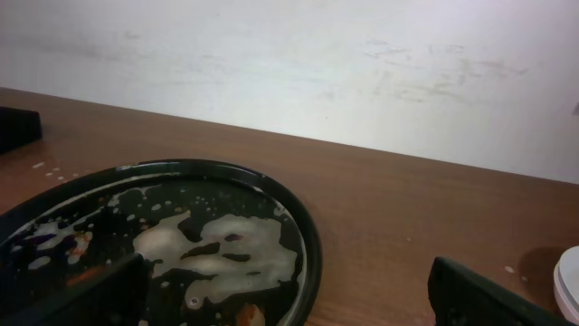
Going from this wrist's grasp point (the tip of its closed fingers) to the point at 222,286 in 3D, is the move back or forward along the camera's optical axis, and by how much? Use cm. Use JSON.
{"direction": "forward", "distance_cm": 19.6}

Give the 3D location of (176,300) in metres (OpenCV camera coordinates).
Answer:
(-0.103, 0.129, 0.274)

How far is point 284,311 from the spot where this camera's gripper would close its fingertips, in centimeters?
20.4

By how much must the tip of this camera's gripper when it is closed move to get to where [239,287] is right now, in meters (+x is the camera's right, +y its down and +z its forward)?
(-0.047, 0.090, 0.196)

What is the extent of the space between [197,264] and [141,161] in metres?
0.270

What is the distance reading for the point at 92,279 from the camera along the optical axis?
7.3 cm

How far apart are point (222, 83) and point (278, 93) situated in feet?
0.420

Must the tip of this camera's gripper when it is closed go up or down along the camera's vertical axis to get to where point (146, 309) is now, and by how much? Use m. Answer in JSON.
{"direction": "down", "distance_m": 0.098}

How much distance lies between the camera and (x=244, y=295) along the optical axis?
0.283 m

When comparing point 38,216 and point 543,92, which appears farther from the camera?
point 543,92

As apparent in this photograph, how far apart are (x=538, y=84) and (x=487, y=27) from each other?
0.134 metres

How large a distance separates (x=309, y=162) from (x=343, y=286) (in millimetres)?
272

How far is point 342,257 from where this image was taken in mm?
341

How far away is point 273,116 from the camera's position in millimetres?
643

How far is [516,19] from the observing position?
0.463 m

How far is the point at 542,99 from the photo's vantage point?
1.646 feet

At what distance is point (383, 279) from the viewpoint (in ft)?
1.039

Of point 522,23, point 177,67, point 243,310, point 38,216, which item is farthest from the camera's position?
point 177,67

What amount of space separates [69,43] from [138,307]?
2.748ft

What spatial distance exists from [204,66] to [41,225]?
16.47 inches

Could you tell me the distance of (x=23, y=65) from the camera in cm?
76.0

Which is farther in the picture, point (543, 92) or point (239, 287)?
point (543, 92)

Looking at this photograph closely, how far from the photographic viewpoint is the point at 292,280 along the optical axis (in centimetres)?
30.3

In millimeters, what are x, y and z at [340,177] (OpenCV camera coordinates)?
(92, 27, 504)

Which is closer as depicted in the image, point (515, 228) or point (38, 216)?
point (38, 216)

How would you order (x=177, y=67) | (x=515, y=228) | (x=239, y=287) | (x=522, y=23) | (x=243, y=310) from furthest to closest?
(x=177, y=67), (x=522, y=23), (x=515, y=228), (x=239, y=287), (x=243, y=310)

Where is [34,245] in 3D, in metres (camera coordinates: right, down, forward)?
(-0.277, 0.092, 0.320)
